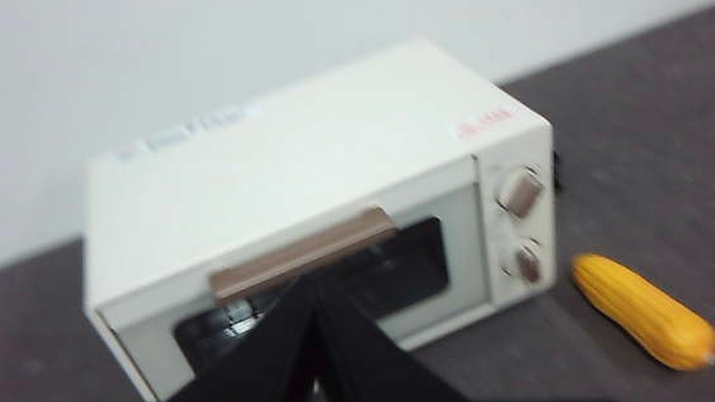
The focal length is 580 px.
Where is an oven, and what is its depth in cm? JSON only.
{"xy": [279, 161], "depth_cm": 47.7}
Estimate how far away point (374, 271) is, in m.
0.463
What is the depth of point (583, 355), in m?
0.500
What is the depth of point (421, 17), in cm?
80.5
